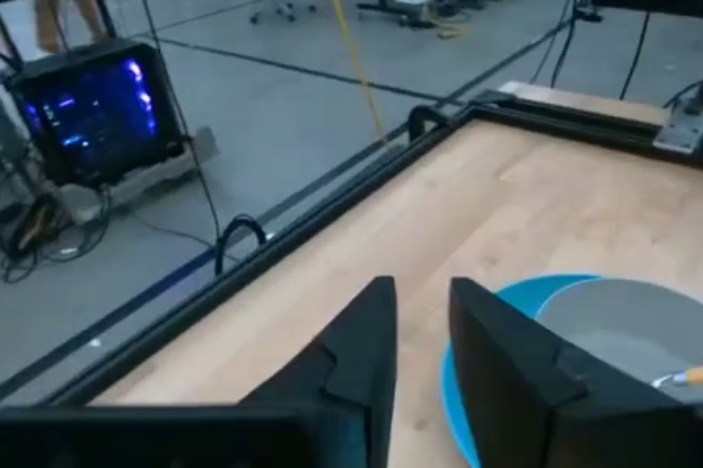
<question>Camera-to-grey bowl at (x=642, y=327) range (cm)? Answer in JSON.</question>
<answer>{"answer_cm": 42.1}</answer>
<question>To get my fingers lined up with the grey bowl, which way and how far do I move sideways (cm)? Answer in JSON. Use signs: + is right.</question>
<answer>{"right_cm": 20.8}</answer>
